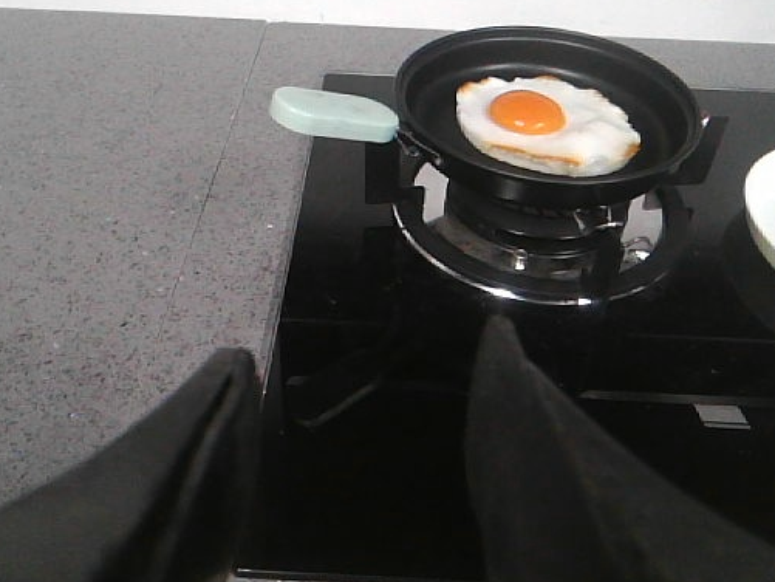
farther one between the black frying pan at [426, 92] and the pale green handle at [333, 115]	the black frying pan
longest side of the pale green handle at [333, 115]	6 cm
